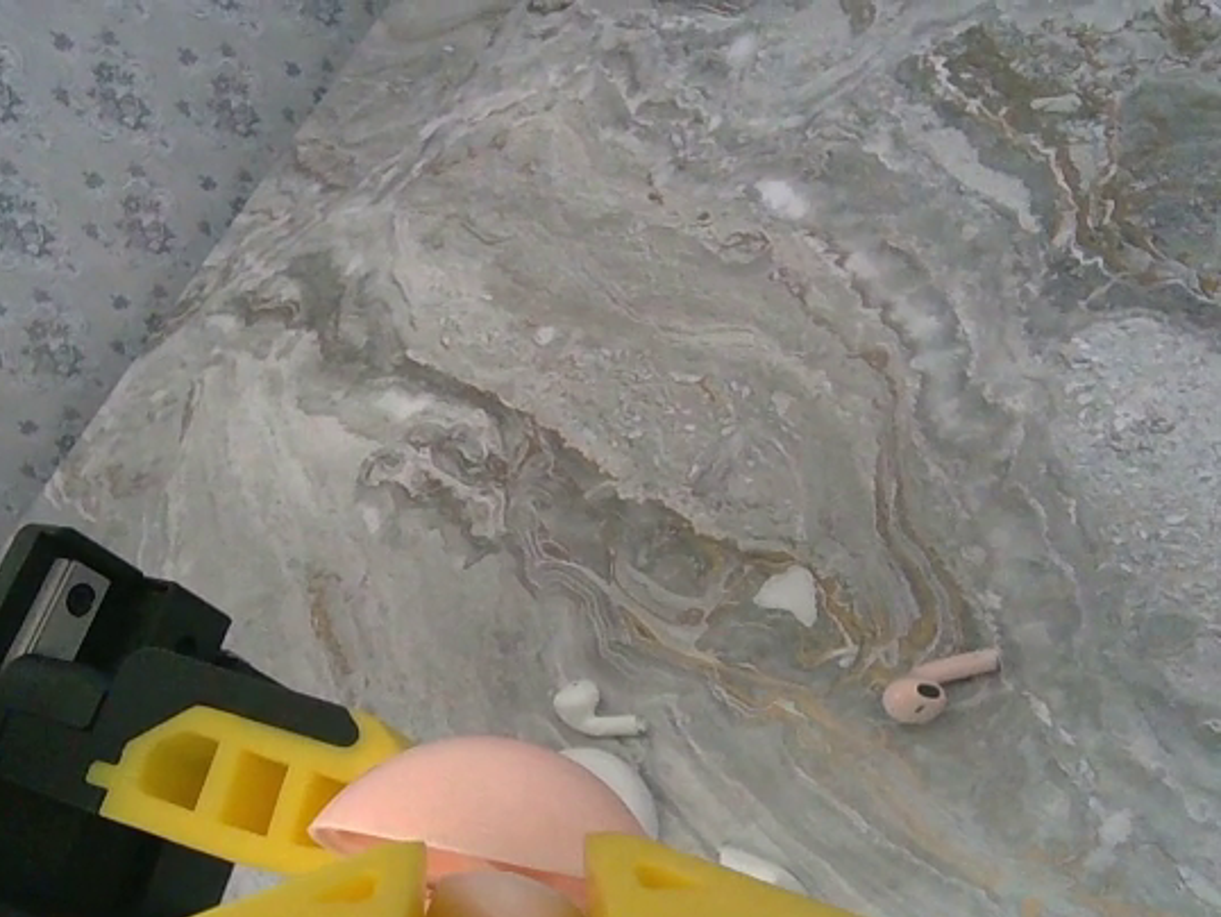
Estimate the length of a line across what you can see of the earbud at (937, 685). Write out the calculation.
Real size ~ 3.3 cm
Opposite edges: (890, 714), (995, 651)
Size in the image = sqrt((995 - 890)**2 + (714 - 651)**2) = 122 px
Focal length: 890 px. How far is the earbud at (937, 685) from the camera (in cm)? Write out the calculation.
Distance from the camera = focal length * real size / size in the image = 890 * 3.3 / 122 = 24.1 cm
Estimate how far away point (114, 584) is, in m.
0.17
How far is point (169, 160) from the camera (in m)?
0.66
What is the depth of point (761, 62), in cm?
41.0
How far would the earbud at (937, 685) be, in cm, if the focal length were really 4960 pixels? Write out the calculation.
Distance from the camera = focal length * real size / size in the image = 4960 * 3.3 / 122 = 134.2 cm
